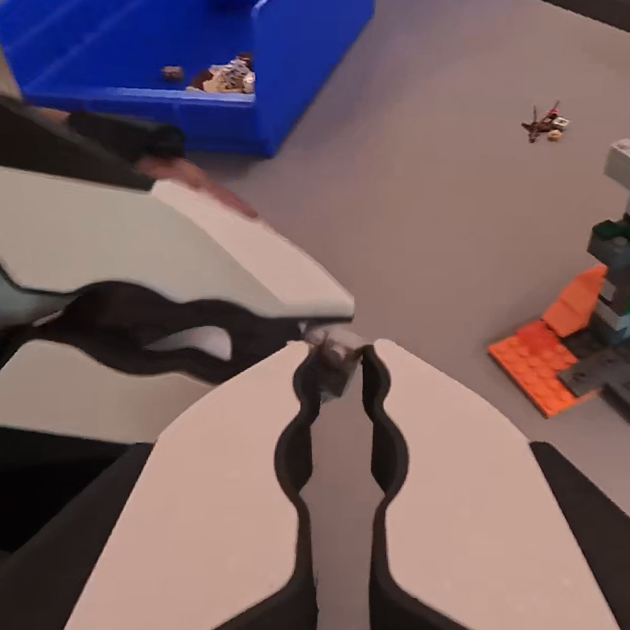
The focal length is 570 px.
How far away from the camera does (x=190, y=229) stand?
13.6cm

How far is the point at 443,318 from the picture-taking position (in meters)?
0.31

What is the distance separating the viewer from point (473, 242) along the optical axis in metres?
0.35

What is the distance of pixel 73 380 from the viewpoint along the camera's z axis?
14.9 centimetres

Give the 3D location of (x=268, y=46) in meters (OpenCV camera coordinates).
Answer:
(-0.027, -0.169, 0.398)

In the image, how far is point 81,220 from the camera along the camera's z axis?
13.8 cm

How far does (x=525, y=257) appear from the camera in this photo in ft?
1.10

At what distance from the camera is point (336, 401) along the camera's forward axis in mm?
283

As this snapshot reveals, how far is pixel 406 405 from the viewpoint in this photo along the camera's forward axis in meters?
0.10

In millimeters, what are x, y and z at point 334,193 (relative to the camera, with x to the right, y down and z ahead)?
(16, -80, 410)

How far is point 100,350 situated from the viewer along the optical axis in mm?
151
